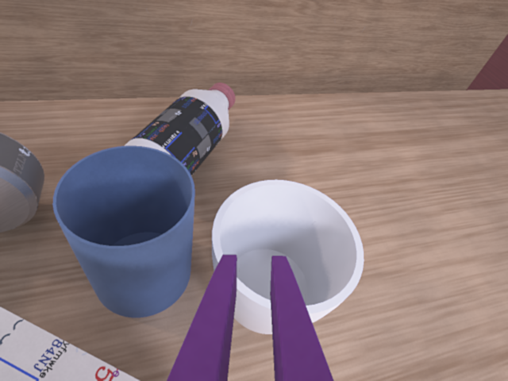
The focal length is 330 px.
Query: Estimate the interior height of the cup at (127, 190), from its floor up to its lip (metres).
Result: around 0.092 m
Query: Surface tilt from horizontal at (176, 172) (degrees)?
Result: around 90°
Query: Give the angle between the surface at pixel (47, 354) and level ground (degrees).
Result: around 0°
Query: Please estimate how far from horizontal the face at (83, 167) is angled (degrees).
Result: around 90°
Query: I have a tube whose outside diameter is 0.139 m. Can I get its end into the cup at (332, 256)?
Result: no
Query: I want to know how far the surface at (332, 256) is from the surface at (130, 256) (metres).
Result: around 0.135 m
